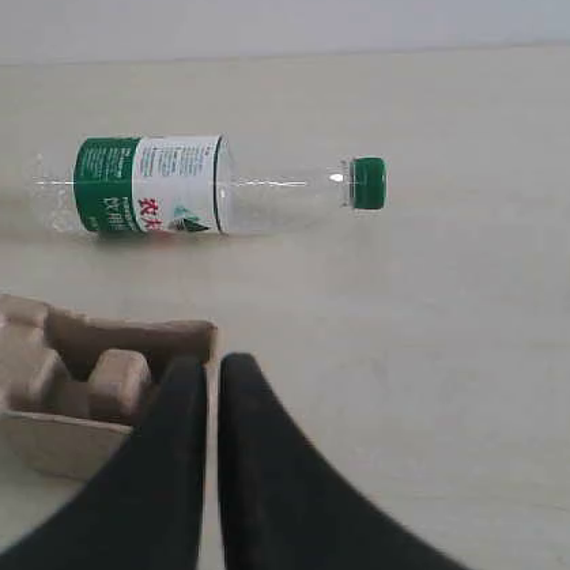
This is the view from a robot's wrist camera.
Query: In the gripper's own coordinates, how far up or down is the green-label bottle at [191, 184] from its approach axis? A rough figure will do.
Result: The up/down offset of the green-label bottle at [191, 184] from the tool axis, in the tool frame, is 48 mm down.
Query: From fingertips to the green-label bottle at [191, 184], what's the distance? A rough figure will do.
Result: From the end effector fingertips to the green-label bottle at [191, 184] it is 294 mm.
